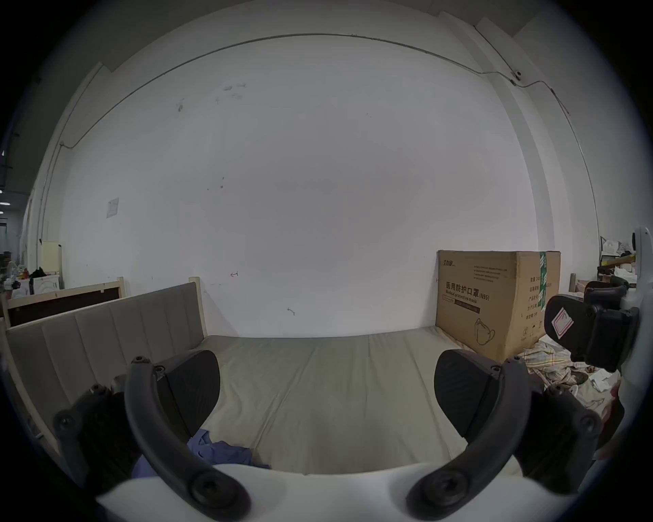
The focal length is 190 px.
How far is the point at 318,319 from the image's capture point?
3.566 feet

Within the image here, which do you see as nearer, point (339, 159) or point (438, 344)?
point (438, 344)

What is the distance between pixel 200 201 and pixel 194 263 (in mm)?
401

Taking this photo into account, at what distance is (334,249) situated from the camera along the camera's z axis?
3.520 feet

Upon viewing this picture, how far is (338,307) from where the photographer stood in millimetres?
1087

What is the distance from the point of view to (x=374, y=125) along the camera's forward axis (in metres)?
1.038

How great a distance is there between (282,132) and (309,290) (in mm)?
1011

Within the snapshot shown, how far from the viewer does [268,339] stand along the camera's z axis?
1.047 metres

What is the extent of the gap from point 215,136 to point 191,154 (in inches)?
8.42

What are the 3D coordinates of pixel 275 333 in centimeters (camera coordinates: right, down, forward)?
(-30.5, 43.2, 108.3)

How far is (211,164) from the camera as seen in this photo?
1026 millimetres

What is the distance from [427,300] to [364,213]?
0.675m

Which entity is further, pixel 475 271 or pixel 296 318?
pixel 296 318

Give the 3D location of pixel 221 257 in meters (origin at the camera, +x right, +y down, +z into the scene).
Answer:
(-0.632, -0.029, 1.056)

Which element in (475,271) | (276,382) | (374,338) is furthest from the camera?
(374,338)

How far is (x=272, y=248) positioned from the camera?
1.064 m

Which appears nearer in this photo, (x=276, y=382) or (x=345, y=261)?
(x=276, y=382)

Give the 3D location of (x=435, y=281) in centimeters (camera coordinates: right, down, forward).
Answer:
(69.1, 12.7, 109.8)

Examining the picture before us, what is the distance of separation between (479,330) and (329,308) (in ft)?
2.673

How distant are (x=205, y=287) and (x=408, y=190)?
1.400 meters

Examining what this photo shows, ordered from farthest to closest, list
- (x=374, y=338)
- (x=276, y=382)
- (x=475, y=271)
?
1. (x=374, y=338)
2. (x=475, y=271)
3. (x=276, y=382)

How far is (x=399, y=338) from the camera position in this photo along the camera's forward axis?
992mm

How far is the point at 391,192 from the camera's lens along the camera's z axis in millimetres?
1065
